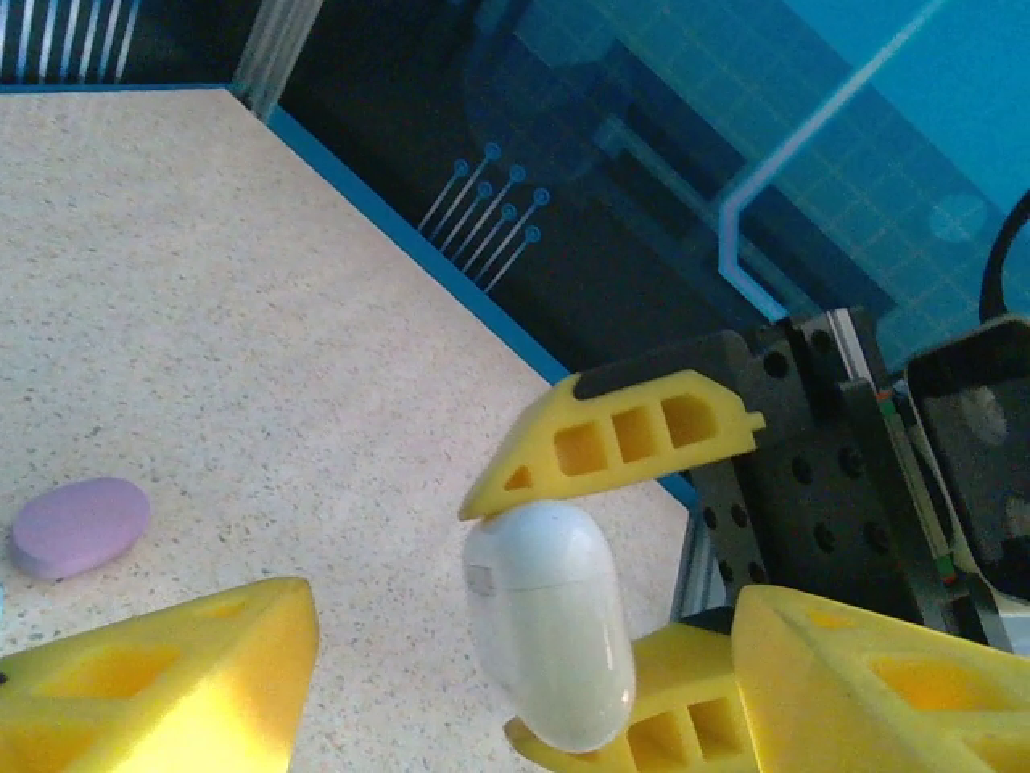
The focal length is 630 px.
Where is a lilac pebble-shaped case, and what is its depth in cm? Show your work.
Location: (81, 525)
Endpoints: (63, 484), (94, 569)
Size in pixels = sqrt((94 - 63)^2 + (569 - 484)^2) = 90 px
Actual size: about 4.6 cm
Depth = focal length * actual size / size in pixels = 630 * 4.6 / 90 = 32.2 cm
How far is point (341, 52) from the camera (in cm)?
70.0
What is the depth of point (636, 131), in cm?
63.0
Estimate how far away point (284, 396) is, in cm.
46.5
